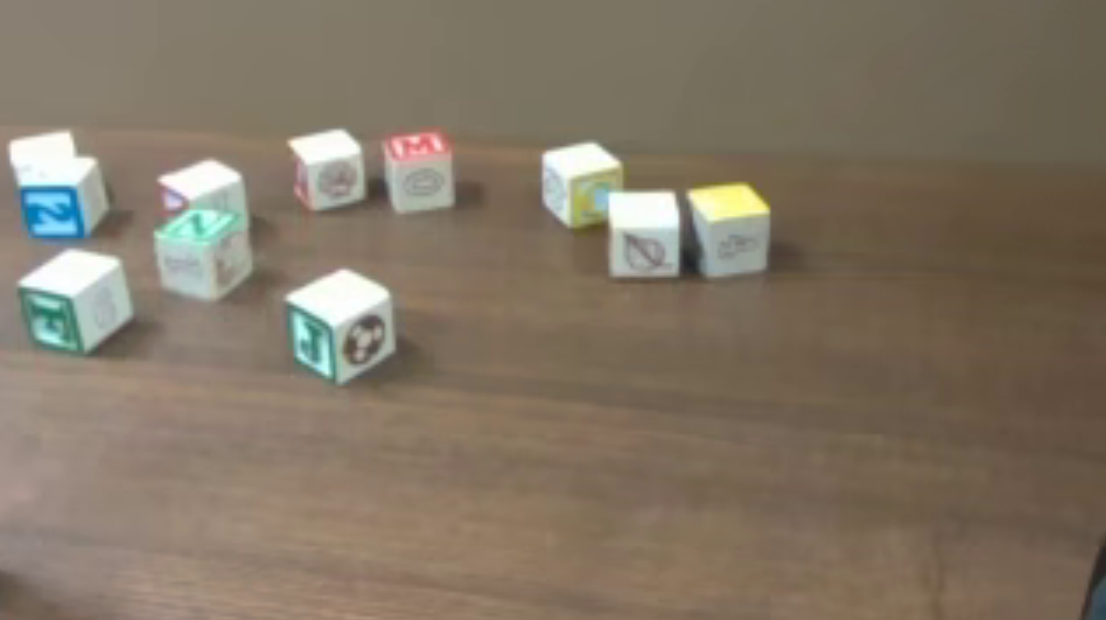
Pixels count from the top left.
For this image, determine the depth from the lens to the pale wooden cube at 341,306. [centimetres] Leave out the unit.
44.3
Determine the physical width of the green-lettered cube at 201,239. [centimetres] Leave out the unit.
3.9
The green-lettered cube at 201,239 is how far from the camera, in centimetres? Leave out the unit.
49.5
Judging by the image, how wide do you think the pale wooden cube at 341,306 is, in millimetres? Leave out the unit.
41
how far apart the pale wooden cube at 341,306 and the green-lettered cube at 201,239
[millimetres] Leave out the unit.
90
